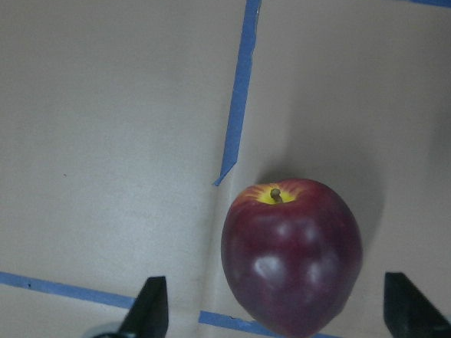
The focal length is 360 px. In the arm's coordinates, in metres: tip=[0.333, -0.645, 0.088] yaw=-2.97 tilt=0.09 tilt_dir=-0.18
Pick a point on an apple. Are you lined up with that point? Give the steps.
Apple: pixel (291, 254)
Spot straight below the gripper: (274, 260)
Error right in the image ≈ 0.009 m
Error up in the image ≈ 0.004 m
Image right, in the arm's axes = (cos(yaw), sin(yaw)) = (cos(-2.97), sin(-2.97)) = (-0.985, -0.171)
Image up, in the arm's axes = (-sin(yaw), cos(yaw)) = (0.171, -0.985)
Move = error right · image right + error up · image up = 0.009 · (-0.985, -0.171) + 0.004 · (0.171, -0.985) = (-0.008, -0.005) m
New position = tip + move = (0.333, -0.645) + (-0.008, -0.005) = (0.325, -0.650) m
Length of the move = √((-0.008)² + (-0.005)²) = 0.009 m
Lined up (within 0.02 m)? 0.009 < 0.02, so yes
